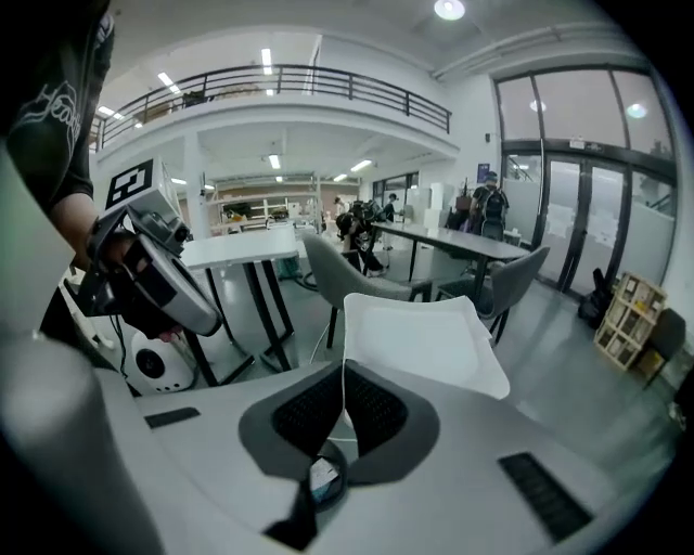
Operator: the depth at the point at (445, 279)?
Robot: 2.09 m
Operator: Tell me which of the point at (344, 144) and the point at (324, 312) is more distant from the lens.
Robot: the point at (344, 144)
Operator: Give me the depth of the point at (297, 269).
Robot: 2.10 m
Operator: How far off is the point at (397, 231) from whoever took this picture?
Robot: 1.13 m
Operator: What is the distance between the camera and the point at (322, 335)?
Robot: 1.15 m
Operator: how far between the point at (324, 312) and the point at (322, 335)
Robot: 0.29 m
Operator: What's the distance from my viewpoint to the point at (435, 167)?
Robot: 3.57 m
